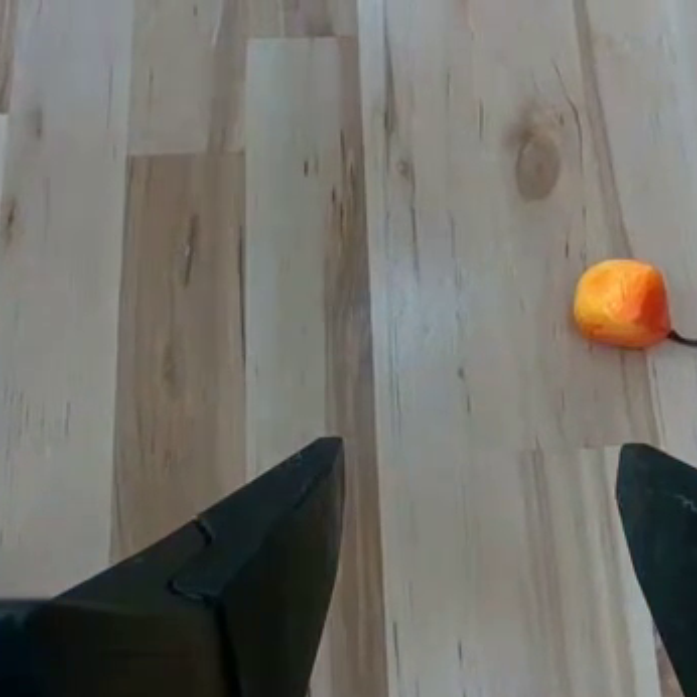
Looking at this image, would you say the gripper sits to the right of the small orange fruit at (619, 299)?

no

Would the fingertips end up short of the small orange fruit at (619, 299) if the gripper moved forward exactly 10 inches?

no

